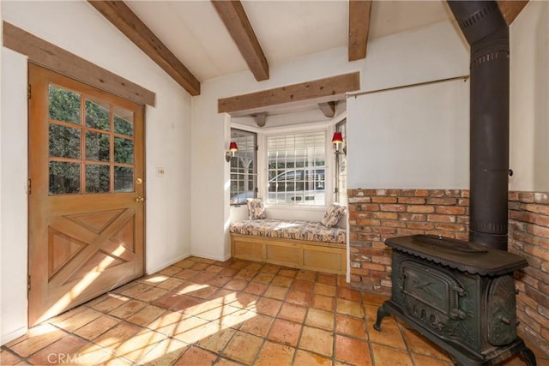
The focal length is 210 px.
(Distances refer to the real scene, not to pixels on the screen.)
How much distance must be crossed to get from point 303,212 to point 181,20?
3.12 meters

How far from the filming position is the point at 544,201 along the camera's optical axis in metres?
1.38

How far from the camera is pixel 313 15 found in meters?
2.10

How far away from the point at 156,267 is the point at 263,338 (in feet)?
6.21

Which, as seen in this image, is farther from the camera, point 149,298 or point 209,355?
point 149,298

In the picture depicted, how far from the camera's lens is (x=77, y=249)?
1986 mm

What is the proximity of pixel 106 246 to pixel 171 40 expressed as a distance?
2.52m

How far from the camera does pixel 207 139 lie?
3211 mm

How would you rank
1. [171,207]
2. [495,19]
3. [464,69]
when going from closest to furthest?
[495,19] → [464,69] → [171,207]

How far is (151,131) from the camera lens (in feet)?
8.82

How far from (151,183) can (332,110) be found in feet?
9.43

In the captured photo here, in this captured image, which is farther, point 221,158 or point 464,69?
point 221,158

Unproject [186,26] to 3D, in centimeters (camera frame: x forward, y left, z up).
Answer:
(232, 99, 177)

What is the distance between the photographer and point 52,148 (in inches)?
71.4

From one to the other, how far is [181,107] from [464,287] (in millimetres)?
3634

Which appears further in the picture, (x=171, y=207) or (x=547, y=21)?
(x=171, y=207)

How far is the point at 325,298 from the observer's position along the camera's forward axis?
6.96ft

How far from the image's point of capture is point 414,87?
214 centimetres

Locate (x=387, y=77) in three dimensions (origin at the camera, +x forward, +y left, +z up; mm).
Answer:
(2252, -1233, 1153)

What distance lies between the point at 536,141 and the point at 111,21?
12.8 ft

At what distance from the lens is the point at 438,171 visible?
2062 mm

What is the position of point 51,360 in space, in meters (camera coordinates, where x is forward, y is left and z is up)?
(1.37, 1.49, -1.18)

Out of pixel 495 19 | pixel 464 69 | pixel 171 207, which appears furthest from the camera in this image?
pixel 171 207
